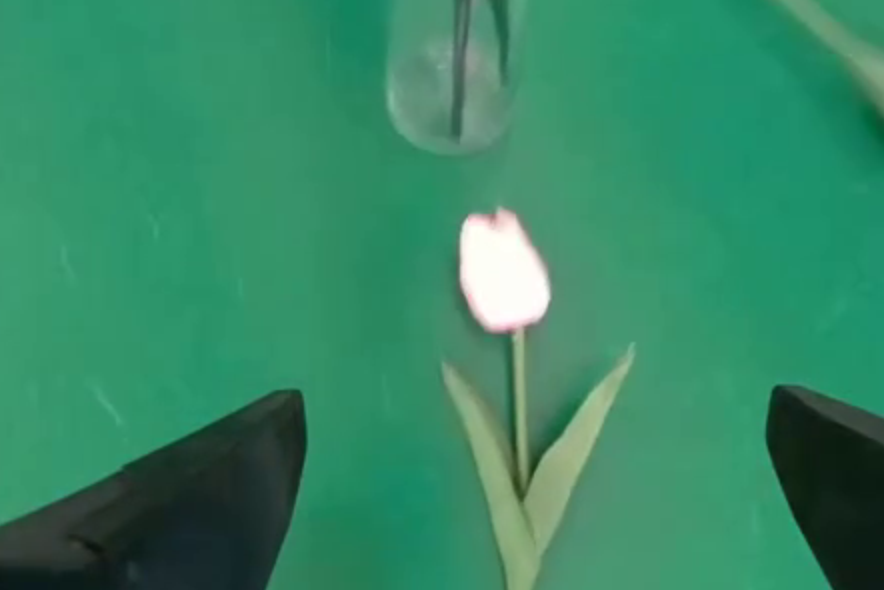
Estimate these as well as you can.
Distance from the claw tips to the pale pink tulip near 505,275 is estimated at 14.7 centimetres.
